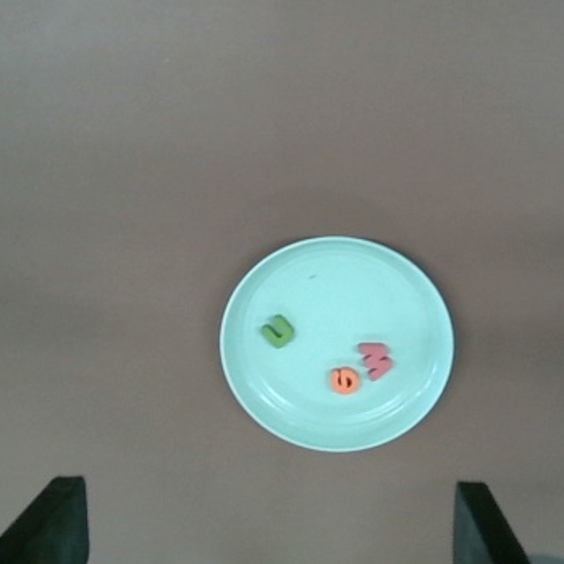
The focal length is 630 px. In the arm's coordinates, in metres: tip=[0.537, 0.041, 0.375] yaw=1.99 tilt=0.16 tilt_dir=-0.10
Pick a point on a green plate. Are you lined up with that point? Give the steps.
Green plate: pixel (330, 283)
Going straight down, the gripper lands at: (335, 225)
Error right in the image ≈ -0.005 m
Error up in the image ≈ -0.049 m
Image right, in the arm's axes = (cos(yaw), sin(yaw)) = (cos(1.99), sin(1.99)) = (-0.407, 0.913)
Image up, in the arm's axes = (-sin(yaw), cos(yaw)) = (-0.913, -0.407)
Move = error right × image right + error up × image up = -0.005 × (-0.407, 0.913) + (-0.049) × (-0.913, -0.407) = (0.047, 0.015) m
Goal = tip + move = (0.537, 0.041) + (0.047, 0.015) = (0.584, 0.056) m
Distance to move = √(0.047² + 0.015²) = 0.049 m
Lined up (within 0.02 m)? 0.049 ≥ 0.02, so no
